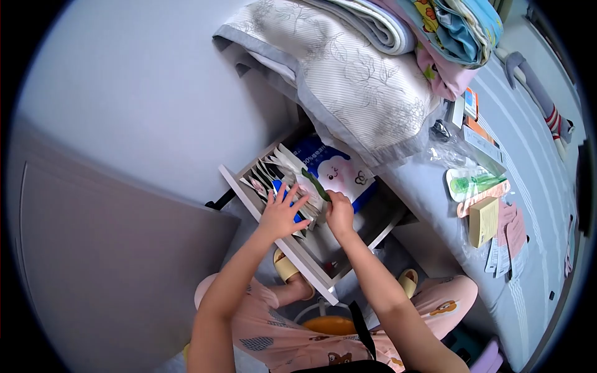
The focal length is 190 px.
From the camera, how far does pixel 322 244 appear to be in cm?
65.2

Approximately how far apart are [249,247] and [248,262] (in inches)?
1.25

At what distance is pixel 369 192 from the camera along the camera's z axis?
2.027 feet

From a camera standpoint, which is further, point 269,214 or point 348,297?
point 348,297

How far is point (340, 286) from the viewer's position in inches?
27.04

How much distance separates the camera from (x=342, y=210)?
0.448 metres

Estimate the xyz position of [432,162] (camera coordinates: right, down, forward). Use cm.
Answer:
(27.4, -5.2, 32.1)

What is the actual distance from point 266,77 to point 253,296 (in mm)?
534

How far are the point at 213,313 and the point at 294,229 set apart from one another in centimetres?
26.9

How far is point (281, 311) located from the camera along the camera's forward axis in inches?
27.77

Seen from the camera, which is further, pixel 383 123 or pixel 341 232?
pixel 341 232

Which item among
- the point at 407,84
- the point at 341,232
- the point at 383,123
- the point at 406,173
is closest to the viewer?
the point at 407,84

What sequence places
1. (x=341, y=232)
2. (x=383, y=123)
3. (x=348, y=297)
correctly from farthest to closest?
(x=348, y=297)
(x=341, y=232)
(x=383, y=123)

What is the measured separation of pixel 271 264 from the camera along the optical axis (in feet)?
2.479

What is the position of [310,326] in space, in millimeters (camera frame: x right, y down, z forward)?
(39, 437, 490)

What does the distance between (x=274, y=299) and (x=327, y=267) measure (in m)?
0.233

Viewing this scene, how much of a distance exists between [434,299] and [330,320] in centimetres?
32.4

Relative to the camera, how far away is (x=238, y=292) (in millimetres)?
315

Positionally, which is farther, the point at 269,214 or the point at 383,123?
the point at 269,214

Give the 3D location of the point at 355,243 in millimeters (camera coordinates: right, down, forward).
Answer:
(130, 125, 407)

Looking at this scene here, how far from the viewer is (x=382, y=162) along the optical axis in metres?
0.321

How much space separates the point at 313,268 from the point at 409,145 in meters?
0.400

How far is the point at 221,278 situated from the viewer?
1.028 ft
